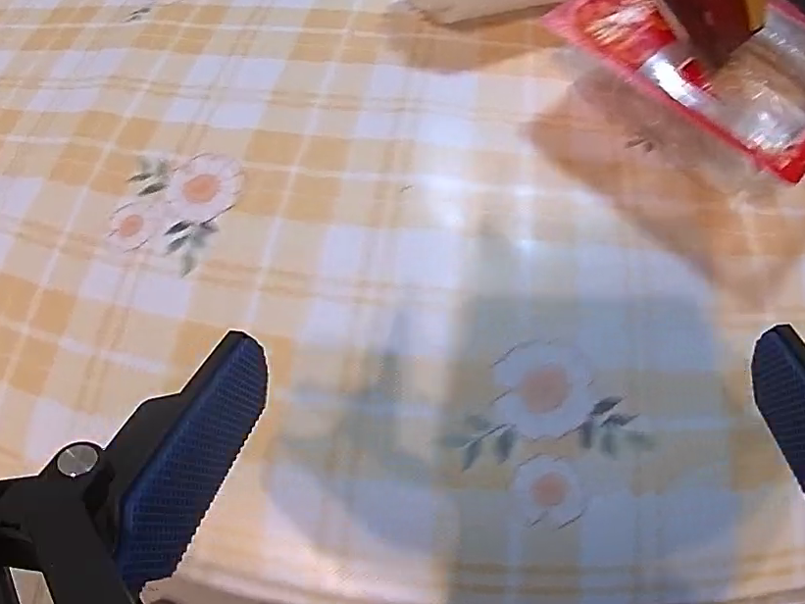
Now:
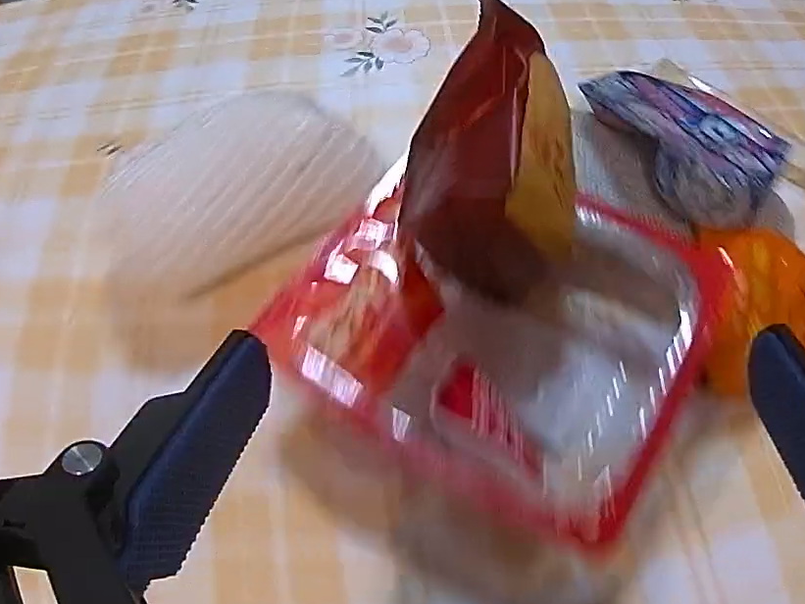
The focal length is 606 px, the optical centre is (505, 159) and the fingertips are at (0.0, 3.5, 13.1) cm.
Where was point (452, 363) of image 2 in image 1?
[686, 62]
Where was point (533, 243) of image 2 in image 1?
[745, 1]
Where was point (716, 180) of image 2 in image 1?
out of view
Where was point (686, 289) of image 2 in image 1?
out of view
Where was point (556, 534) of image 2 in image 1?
[759, 161]
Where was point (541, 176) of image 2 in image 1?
out of view
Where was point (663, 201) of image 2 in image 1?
out of view
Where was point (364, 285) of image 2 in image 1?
[624, 12]
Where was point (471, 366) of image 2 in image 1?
[698, 66]
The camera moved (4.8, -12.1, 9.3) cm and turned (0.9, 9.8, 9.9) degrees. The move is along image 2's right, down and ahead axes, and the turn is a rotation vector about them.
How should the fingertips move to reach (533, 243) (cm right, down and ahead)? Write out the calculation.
Same point in image 1: (745, 1)
Lens distortion: too large to triangulate
Depth by eye ≈ 20.6 cm
Right of the camera = (x - centre x) * depth / focal length = (533 - 505) * 20.6 / 606 = 1.0 cm
Down from the camera = (y - centre y) * depth / focal length = (243 - 159) * 20.6 / 606 = 2.9 cm
From the fingertips = (right, down, depth) - fingertips = (1.0, 2.9, 20.6) - (0.0, 3.5, 13.1) = (1.0, -0.6, 7.5) cm
Would the fingertips close on that exact spot? no
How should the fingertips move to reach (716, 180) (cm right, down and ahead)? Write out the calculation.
Same point in image 1: out of view, so can't triangulate
Depth by eye ≈ 25.1 cm
Right of the camera ≈ 9.1 cm
Down from the camera ≈ 0.9 cm
From the fingertips = (right, down, depth) - fingertips = (9.1, 0.9, 25.1) - (0.0, 3.5, 13.1) = (9.1, -2.6, 12.0) cm
Would the fingertips close on that exact spot? no
